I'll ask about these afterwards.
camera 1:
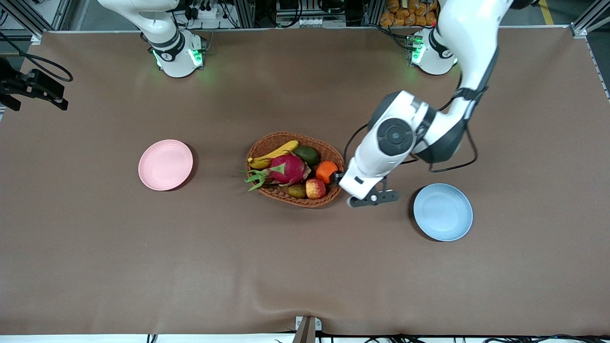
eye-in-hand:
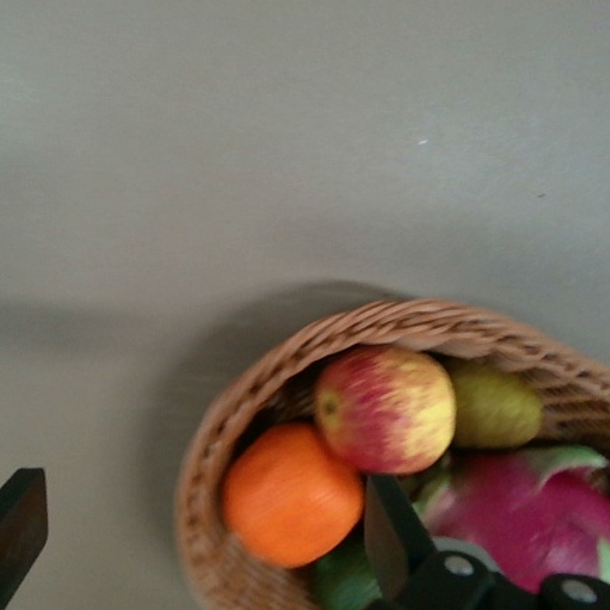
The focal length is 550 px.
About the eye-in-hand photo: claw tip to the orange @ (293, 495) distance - 4.9 inches
